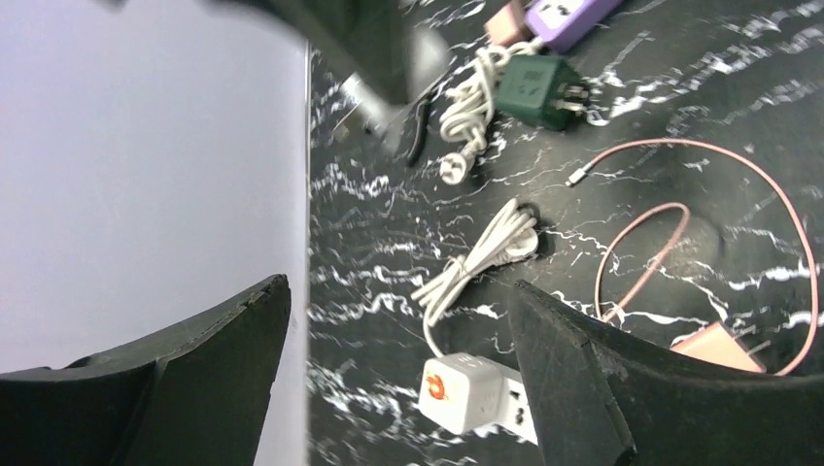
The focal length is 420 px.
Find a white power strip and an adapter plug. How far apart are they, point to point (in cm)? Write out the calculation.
White power strip: at (473, 395), depth ≈ 38.0 cm
Adapter plug: at (541, 96), depth ≈ 38.5 cm
Offset across the image ≈ 28.1 cm
Depth offset = 38.5 - 38.0 = 0.5 cm
Distance = √(offset across the image² + depth offset²) = √(28.1² + 0.5²) = 28.1 cm
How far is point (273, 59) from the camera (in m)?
0.761
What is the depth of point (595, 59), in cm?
41.1
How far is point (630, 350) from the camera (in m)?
0.084
